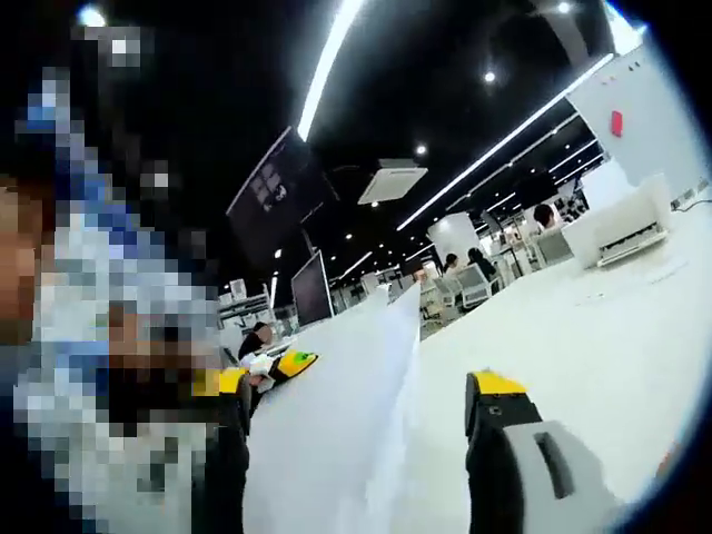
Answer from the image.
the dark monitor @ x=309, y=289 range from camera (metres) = 0.87
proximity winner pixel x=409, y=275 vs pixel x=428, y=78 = pixel x=428, y=78
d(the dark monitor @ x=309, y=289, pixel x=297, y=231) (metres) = 0.22
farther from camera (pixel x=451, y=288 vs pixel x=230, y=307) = pixel x=230, y=307
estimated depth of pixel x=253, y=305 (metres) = 4.51
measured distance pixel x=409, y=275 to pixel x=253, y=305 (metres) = 3.56
